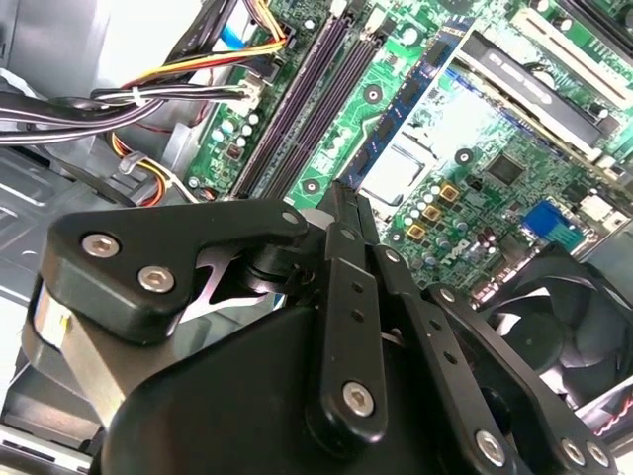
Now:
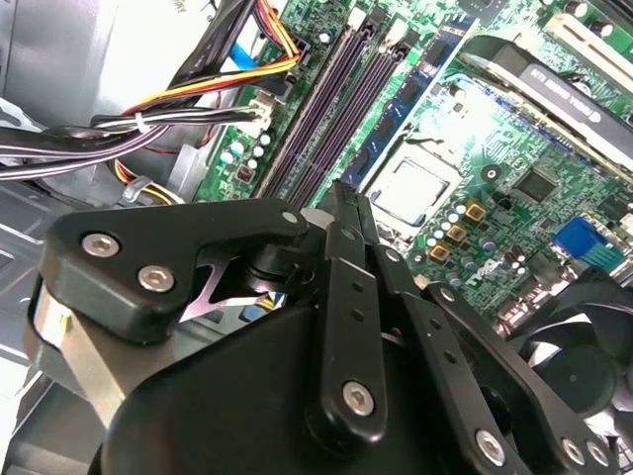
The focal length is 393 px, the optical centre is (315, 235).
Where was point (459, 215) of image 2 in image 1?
[434, 195]
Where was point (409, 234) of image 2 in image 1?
[388, 213]
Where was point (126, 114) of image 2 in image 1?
[124, 87]
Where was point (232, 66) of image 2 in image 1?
[223, 47]
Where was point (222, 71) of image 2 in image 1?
[213, 51]
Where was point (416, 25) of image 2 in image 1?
[395, 15]
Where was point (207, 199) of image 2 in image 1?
[198, 177]
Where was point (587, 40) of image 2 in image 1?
[548, 32]
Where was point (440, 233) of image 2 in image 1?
[416, 212]
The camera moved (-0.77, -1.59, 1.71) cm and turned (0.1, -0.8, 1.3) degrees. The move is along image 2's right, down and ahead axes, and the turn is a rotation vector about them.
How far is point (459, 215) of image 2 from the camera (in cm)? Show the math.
Match in image 1: (434, 195)
Lens distortion: small
Corrected for the turn = (434, 195) rotated by (-0.1, 0.8, -1.3) degrees = (439, 193)
Parallax in y = 193 - 215 = -22 px
Pixels from centre = 193 - 235 = -42 px
Depth = (focal length · move down - pixels from centre · move ahead) / parallax = (393 · (-1.59) - (-42) · 1.71) / (-22) = (-624.87 - (-71.82)) / (-22) = -553.05 / (-22) = 25.1 cm
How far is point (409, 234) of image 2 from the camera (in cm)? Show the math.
Match in image 1: (388, 213)
Lens distortion: small
Corrected for the turn = (388, 213) rotated by (-0.1, 0.8, -1.3) degrees = (393, 212)
Parallax in y = 212 - 234 = -22 px
Pixels from centre = 212 - 235 = -23 px
Depth = (focal length · move down - pixels from centre · move ahead) / parallax = (393 · (-1.59) - (-23) · 1.71) / (-22) = (-624.87 - (-39.33)) / (-22) = -585.54 / (-22) = 26.6 cm
